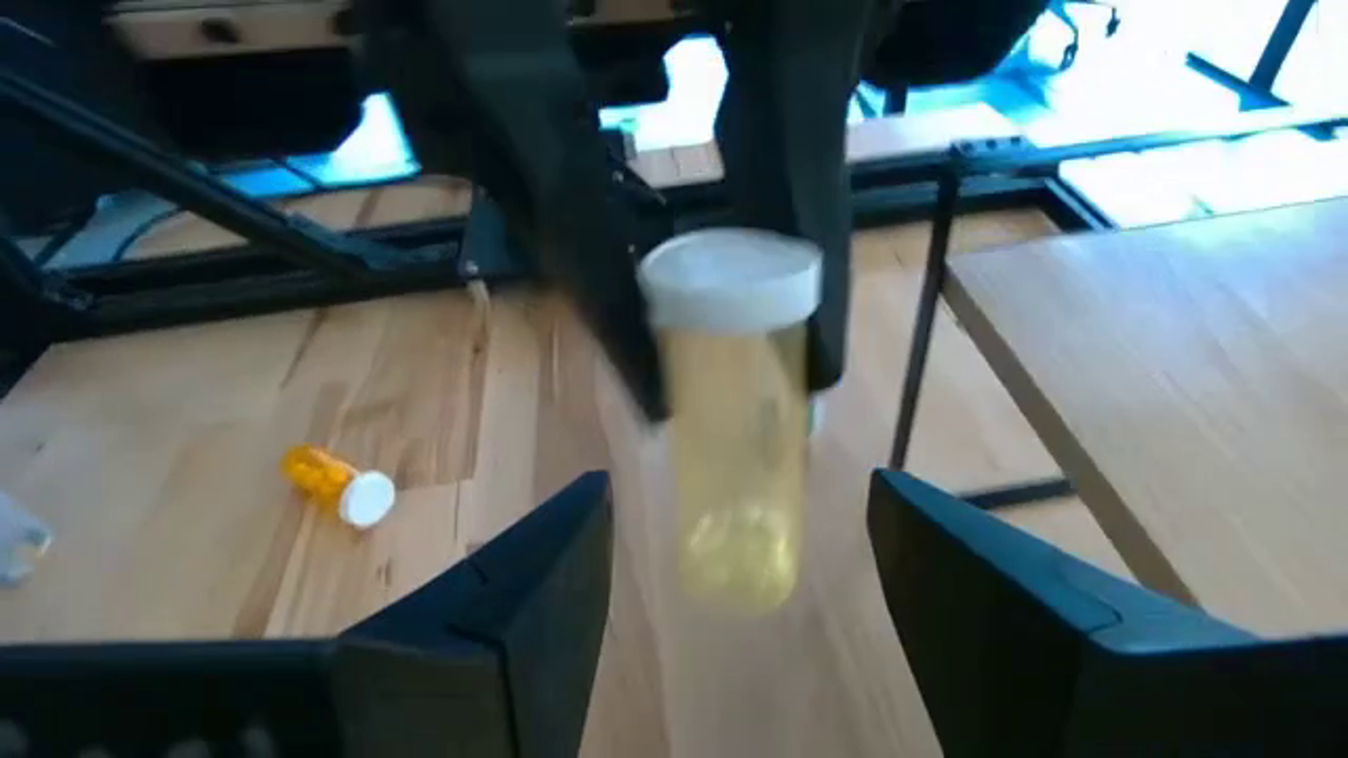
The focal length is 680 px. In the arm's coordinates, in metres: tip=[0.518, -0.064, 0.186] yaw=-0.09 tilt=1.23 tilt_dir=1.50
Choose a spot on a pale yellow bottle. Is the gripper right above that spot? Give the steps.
Pale yellow bottle: at (734, 411)
Where the gripper would land: (754, 542)
Gap right in the image ≈ -0.003 m
Gap up in the image ≈ 0.010 m
Image right, in the arm's axes = (cos(yaw), sin(yaw)) = (cos(-0.09), sin(-0.09)) = (0.996, -0.090)
Image up, in the arm's axes = (-sin(yaw), cos(yaw)) = (0.090, 0.996)
Move = gap right × image right + gap up × image up = -0.003 × (0.996, -0.090) + 0.010 × (0.090, 0.996) = (-0.002, 0.010) m
New position = tip + move = (0.518, -0.064) + (-0.002, 0.010) = (0.516, -0.054) m
Distance to move = √((-0.002)² + 0.010²) = 0.010 m
Lined up (within 0.02 m)? 0.010 < 0.02, so yes
